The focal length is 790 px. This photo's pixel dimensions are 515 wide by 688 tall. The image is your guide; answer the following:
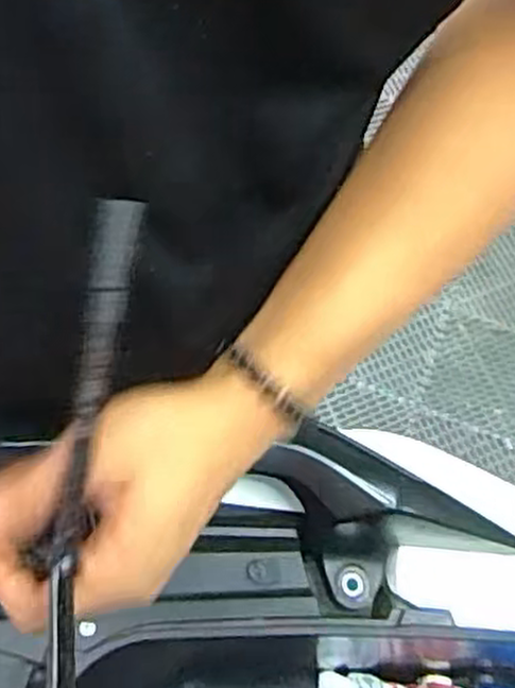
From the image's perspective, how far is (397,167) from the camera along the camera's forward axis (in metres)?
0.336

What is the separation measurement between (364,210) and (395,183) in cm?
1.8

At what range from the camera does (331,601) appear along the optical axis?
1.581ft

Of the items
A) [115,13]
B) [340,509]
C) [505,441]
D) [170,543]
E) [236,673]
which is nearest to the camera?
[115,13]

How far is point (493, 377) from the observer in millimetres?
1372

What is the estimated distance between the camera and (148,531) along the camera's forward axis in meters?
0.329

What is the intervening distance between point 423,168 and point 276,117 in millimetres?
66

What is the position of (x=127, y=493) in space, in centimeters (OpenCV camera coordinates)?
(-5.3, 6.1, 32.6)

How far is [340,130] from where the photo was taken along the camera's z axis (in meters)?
0.353

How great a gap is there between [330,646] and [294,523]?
0.204 metres

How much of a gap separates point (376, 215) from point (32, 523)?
0.191 m

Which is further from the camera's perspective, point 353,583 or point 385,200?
point 353,583

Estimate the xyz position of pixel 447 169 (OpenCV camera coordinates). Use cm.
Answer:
(7.8, -7.2, 32.4)

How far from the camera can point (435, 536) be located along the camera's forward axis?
1.611 ft

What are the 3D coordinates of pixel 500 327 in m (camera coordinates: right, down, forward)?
(0.429, -0.030, 1.403)

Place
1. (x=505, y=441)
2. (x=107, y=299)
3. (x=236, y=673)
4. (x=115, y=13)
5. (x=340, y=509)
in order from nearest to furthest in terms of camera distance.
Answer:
(x=115, y=13)
(x=107, y=299)
(x=340, y=509)
(x=236, y=673)
(x=505, y=441)

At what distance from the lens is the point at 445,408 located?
1.348m

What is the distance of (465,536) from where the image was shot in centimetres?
48.8

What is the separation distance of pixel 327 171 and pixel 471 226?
74 millimetres

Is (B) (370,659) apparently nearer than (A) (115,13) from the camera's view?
No

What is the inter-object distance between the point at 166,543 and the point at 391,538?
8.08 inches

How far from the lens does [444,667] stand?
2.007ft

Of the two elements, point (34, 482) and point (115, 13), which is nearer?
point (115, 13)
